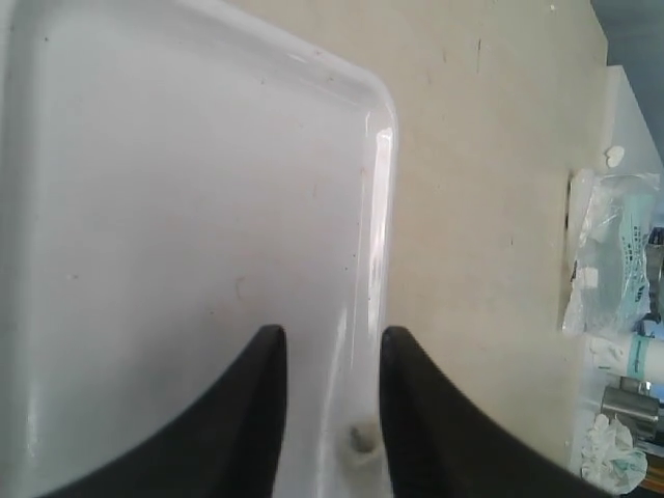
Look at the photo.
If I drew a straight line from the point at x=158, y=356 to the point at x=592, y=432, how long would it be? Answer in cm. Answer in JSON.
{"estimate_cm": 83.9}
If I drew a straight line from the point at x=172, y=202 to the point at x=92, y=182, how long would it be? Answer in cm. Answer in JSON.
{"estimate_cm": 2.8}
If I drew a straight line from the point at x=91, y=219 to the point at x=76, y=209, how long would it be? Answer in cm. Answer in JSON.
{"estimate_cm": 0.6}
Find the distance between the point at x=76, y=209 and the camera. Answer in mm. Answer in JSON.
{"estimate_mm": 151}
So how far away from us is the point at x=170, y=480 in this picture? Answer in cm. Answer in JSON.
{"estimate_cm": 6.1}
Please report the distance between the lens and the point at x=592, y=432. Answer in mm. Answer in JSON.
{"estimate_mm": 811}
